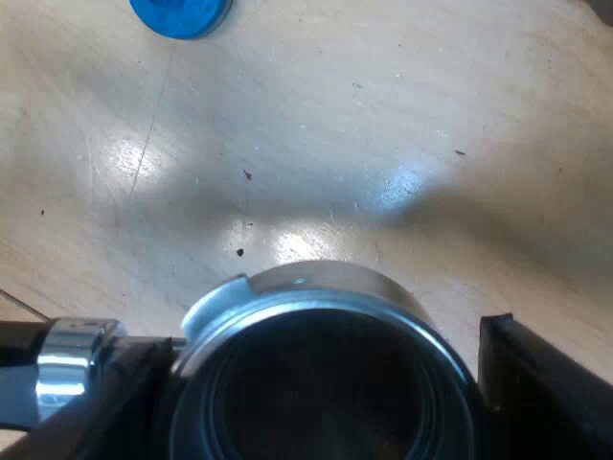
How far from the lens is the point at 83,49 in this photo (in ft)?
0.99

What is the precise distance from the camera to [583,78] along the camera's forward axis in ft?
0.80

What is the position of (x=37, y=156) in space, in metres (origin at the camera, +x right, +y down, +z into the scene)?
(-0.149, -0.045, 0.318)

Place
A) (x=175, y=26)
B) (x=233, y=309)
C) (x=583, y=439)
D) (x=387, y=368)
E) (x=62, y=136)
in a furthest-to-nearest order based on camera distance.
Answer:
(x=62, y=136)
(x=175, y=26)
(x=387, y=368)
(x=233, y=309)
(x=583, y=439)

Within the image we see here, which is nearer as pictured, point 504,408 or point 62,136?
point 504,408

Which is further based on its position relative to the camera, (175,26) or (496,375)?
(175,26)

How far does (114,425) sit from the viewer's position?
0.08m

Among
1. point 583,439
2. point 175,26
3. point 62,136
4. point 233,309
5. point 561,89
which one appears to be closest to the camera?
point 583,439

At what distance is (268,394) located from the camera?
0.391ft

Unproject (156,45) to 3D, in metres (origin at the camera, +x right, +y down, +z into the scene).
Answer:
(-0.078, -0.096, 0.291)

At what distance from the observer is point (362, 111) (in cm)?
26.8

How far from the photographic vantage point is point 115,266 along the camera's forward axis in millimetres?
315

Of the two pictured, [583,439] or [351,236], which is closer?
[583,439]

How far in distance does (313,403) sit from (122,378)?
0.153 ft

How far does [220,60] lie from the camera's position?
283 millimetres

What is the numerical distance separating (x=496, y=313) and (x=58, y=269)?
23.1cm

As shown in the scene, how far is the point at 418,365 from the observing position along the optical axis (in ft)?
0.39

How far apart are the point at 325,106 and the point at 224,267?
0.10 m

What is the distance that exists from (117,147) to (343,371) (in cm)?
22.6

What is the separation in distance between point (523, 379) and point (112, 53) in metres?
0.27

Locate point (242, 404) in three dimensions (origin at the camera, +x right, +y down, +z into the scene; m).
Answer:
(-0.015, 0.033, 0.118)

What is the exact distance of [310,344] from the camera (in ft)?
0.39

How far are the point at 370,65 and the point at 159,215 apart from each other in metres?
0.13
